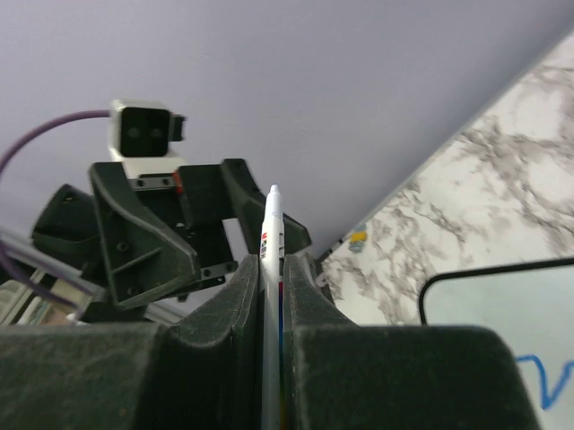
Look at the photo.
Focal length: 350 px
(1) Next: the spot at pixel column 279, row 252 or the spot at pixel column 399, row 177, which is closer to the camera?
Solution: spot at pixel column 279, row 252
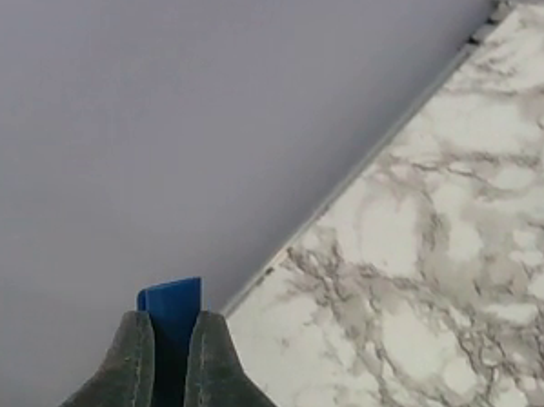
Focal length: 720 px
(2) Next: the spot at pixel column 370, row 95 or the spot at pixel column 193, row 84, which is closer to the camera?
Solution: spot at pixel column 193, row 84
